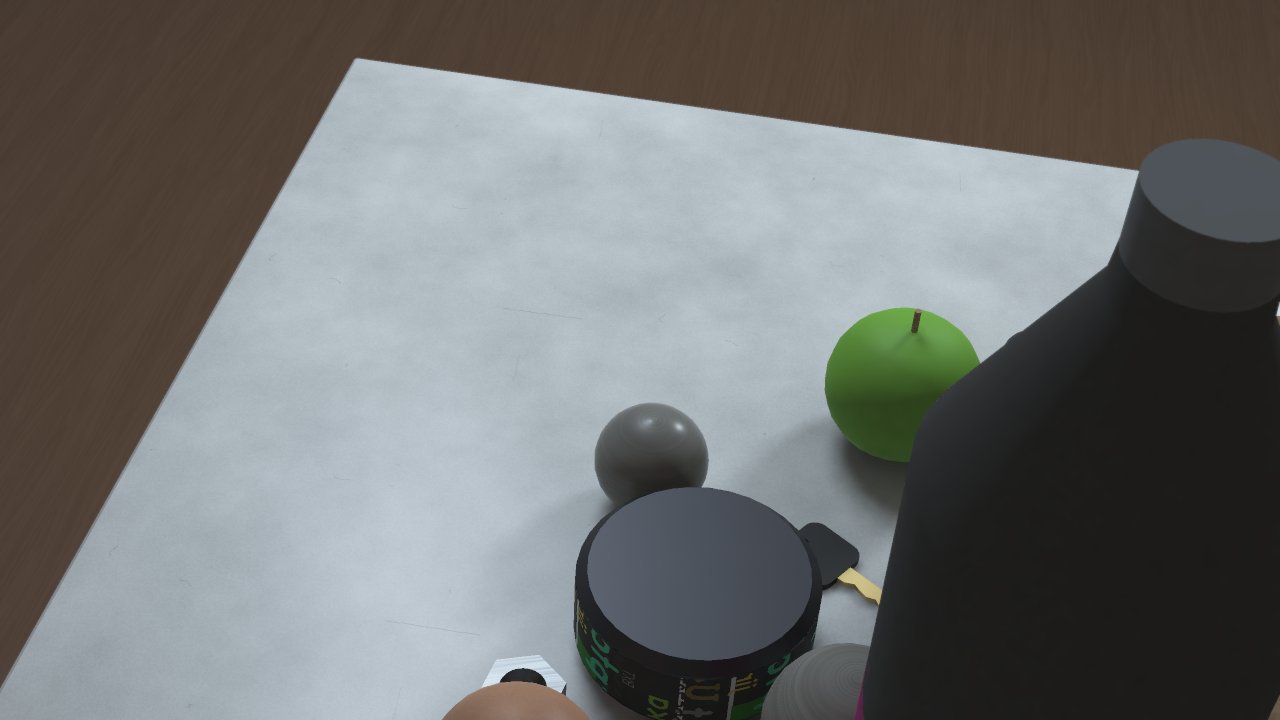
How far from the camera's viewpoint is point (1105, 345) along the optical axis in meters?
0.324

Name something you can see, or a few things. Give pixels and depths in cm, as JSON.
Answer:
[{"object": "ball", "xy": [649, 452], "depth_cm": 63.7}]

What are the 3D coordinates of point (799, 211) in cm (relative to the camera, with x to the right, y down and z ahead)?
(7.3, -6.8, 80.8)

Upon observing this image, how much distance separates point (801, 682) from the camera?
1.802ft

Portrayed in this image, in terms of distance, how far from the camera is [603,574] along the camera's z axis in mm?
598

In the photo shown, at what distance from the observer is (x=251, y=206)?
1.765 meters

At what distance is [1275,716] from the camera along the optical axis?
0.607 meters

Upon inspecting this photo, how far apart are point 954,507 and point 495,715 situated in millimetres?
222

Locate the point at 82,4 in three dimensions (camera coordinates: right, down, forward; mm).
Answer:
(-641, -409, 2024)

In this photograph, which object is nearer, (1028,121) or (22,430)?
(22,430)

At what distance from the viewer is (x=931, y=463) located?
359 mm

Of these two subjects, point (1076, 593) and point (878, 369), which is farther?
point (878, 369)

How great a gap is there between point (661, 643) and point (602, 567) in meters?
0.038

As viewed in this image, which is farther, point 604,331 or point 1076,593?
point 604,331

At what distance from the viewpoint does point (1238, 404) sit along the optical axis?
320 millimetres

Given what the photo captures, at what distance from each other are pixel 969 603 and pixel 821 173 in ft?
1.648

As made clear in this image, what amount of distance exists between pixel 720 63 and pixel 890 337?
1.367 m

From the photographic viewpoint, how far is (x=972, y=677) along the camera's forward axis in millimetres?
357
